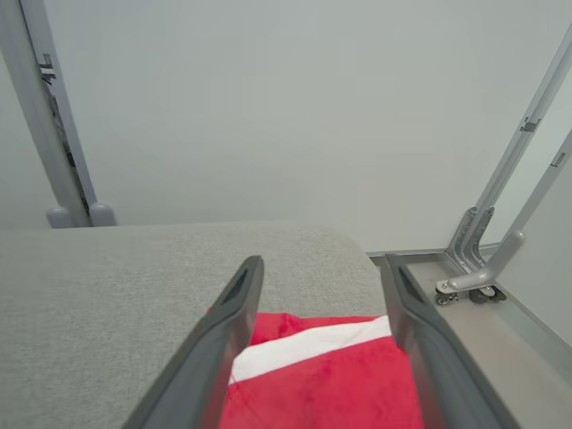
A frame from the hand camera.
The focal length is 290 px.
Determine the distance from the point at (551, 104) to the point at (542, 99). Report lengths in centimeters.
about 2.2 cm

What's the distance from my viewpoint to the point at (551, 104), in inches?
about 21.2 in

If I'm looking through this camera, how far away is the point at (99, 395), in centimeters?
about 20.6 cm

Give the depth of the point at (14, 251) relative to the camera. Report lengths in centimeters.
about 34.0 cm

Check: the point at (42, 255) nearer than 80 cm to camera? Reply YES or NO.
YES

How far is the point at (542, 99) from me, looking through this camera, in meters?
about 0.539 m

